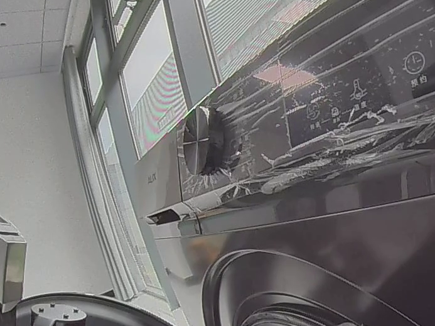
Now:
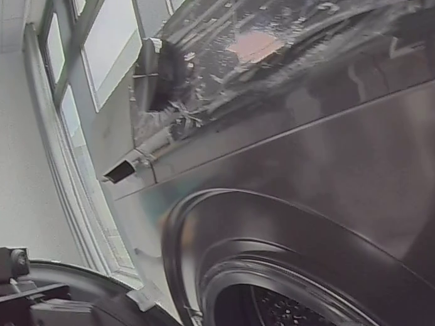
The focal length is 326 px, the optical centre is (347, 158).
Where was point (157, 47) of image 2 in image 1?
[206, 116]
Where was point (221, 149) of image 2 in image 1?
[268, 218]
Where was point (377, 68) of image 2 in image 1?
[418, 173]
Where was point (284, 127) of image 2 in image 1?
[328, 210]
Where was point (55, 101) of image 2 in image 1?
[92, 122]
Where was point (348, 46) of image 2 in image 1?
[392, 152]
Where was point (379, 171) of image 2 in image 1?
[416, 258]
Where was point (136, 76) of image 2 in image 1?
[186, 141]
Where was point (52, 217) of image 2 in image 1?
[83, 234]
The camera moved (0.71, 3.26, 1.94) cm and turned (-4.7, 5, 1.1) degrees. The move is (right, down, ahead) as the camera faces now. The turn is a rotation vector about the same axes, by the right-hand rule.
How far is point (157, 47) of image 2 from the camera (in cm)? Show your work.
In image 1: (206, 116)
Lens distortion: too large to triangulate
Estimated depth ≈ 21.7 cm
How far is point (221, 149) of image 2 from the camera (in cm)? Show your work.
In image 1: (268, 218)
Lens distortion: too large to triangulate
Estimated depth ≈ 21.4 cm
